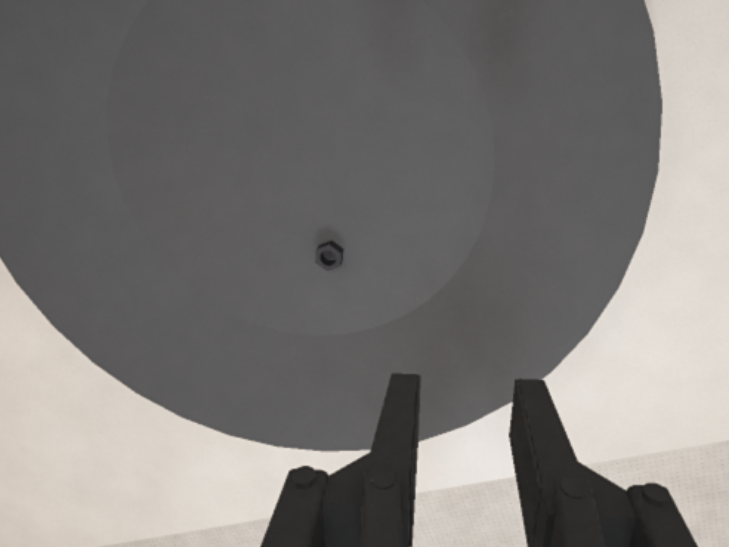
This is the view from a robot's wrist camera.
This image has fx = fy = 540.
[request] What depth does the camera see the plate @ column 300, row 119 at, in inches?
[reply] Around 7.6 inches
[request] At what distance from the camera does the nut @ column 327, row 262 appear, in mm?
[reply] Around 212 millimetres
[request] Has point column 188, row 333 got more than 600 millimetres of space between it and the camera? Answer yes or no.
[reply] No
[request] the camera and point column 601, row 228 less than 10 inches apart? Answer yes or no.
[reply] Yes
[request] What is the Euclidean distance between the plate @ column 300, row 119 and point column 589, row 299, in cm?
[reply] Around 12.2 centimetres
